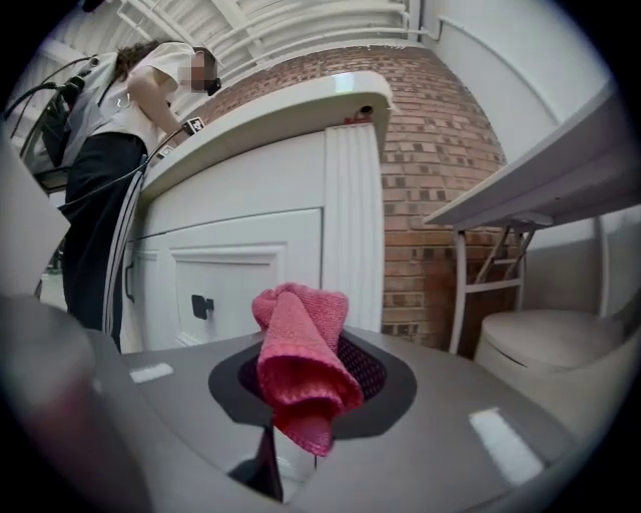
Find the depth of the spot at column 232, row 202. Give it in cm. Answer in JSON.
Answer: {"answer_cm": 16.5}
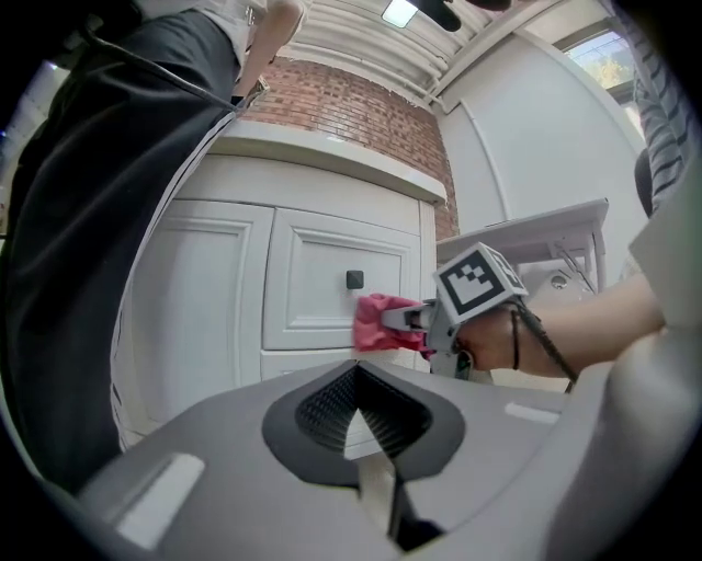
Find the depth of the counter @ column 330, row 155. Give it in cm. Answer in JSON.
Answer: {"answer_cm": 24.7}
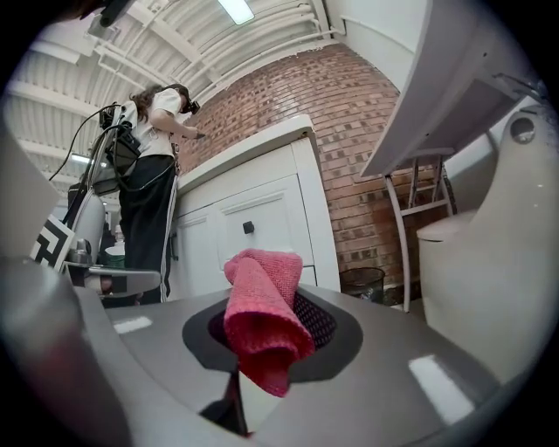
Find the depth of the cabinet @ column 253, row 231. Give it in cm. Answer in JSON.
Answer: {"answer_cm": 35.8}
